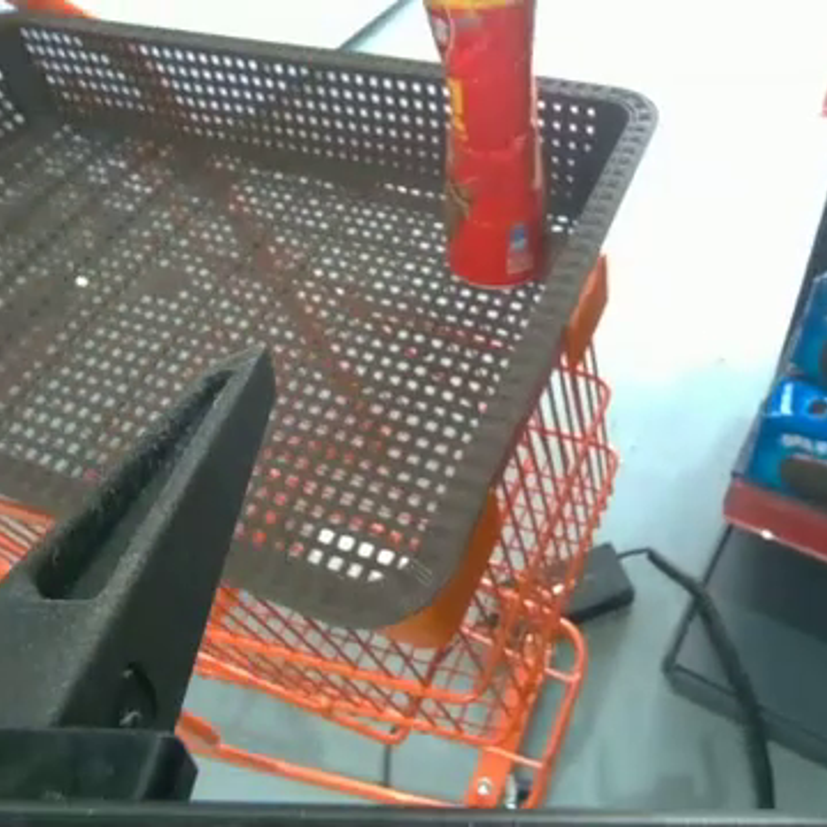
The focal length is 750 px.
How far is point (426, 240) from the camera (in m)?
0.483
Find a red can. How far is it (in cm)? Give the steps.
Position in the image: (483, 150)
Endpoints: (448, 144), (537, 139)
Size in the image = √((537 - 448)² + (144 - 139)²) = 89 px
Actual size ≈ 4.4 cm
Distance from the camera = focal length × actual size / size in the image = 750 × 4.4 / 89 = 37.1 cm
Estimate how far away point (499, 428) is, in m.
0.307
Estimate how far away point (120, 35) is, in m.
0.525
